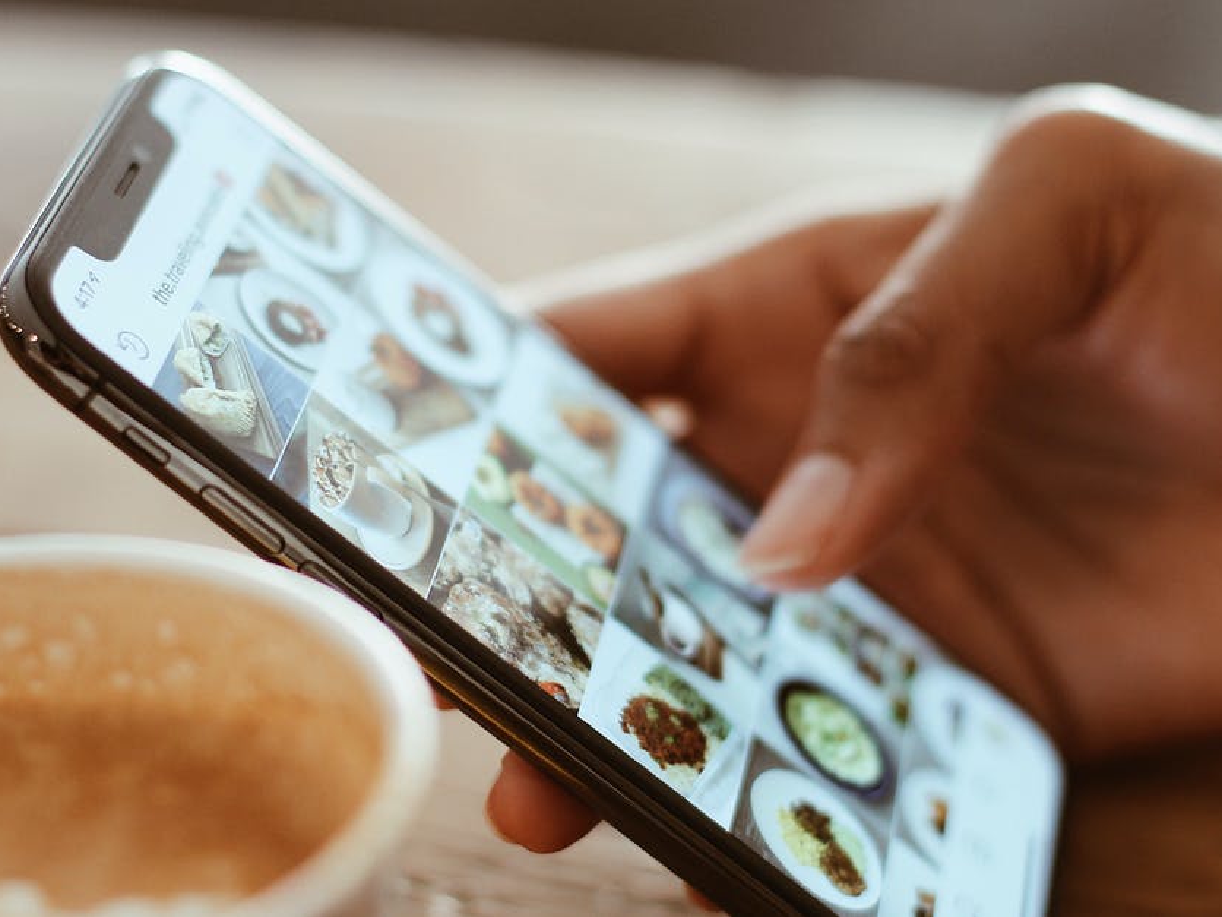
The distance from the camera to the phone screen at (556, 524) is 24 cm.
